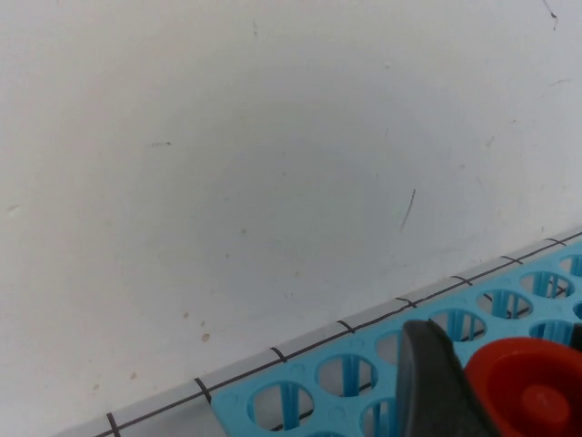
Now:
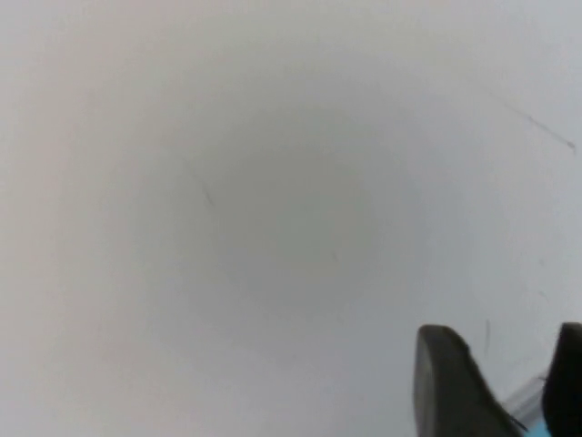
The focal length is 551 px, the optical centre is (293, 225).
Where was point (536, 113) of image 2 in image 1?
out of view
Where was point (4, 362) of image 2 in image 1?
out of view
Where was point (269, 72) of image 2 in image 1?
out of view
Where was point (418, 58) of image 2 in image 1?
out of view
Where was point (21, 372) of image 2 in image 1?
out of view
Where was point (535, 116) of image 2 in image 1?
out of view
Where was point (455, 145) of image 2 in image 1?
out of view
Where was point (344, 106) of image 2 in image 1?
out of view
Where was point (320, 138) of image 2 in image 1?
out of view
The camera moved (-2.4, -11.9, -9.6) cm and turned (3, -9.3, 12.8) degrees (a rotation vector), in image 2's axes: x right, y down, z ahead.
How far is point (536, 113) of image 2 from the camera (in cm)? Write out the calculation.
Same point in image 1: out of view, so can't triangulate
Depth by eye ~ 38.7 cm
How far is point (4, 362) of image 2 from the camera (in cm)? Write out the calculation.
Same point in image 1: out of view, so can't triangulate
Depth by eye ~ 28.9 cm
